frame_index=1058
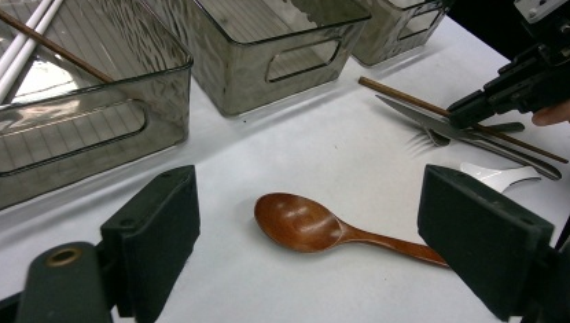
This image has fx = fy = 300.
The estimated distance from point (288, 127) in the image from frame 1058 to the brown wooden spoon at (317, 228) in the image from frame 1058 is 11 cm.
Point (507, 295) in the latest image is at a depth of 7 cm.
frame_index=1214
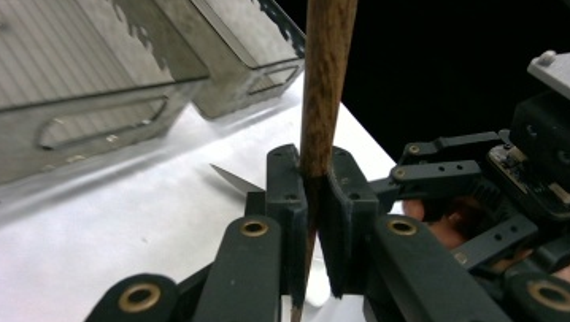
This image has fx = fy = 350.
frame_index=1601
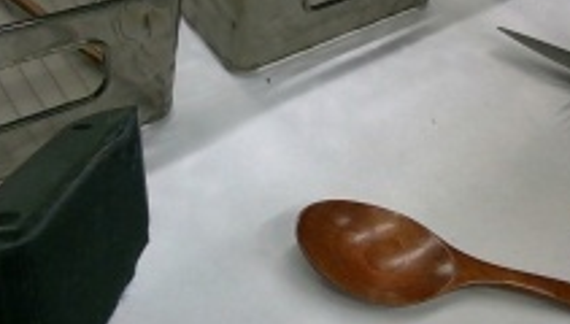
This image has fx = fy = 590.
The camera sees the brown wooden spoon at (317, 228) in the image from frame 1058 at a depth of 21 cm.
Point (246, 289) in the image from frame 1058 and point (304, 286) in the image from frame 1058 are 4 cm apart.
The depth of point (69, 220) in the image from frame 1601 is 7 cm.
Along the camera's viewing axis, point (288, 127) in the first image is 28 cm out.
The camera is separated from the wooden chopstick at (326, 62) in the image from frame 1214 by 7 cm.
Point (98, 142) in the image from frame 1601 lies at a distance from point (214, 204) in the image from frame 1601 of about 16 cm.
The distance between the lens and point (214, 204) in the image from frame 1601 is 25 cm.
